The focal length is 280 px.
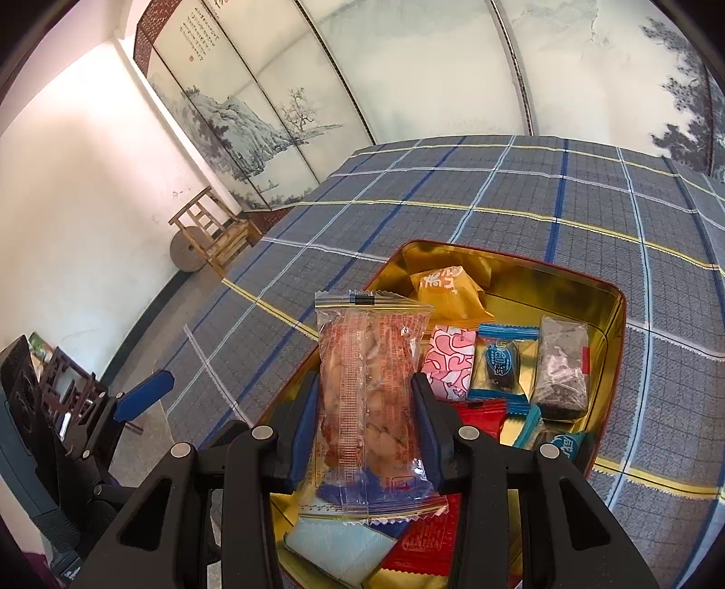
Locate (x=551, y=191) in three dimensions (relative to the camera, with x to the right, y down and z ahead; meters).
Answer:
(0.232, -0.143, 0.264)

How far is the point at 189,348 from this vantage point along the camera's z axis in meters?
0.365

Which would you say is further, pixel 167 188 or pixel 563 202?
pixel 167 188

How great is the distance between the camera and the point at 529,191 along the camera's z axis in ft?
0.916

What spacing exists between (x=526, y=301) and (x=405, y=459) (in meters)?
0.158

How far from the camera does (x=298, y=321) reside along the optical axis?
29.5cm

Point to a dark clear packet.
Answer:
[562, 367]

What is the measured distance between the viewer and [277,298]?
1.115 feet

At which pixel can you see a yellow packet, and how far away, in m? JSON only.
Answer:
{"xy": [449, 290], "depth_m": 0.192}

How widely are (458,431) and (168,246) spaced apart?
3.150 metres

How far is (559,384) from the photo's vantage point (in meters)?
0.123

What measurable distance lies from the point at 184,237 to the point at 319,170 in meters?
1.982

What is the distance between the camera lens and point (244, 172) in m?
1.415

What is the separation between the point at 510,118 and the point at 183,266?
2.936 meters

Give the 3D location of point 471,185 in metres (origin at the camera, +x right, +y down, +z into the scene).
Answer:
(0.146, -0.166, 0.334)

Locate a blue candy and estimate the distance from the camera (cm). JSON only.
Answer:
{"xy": [501, 363], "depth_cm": 15.3}

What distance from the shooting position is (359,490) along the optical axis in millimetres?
88

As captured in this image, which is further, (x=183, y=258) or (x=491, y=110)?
(x=183, y=258)

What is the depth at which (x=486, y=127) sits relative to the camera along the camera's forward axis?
54.2 centimetres
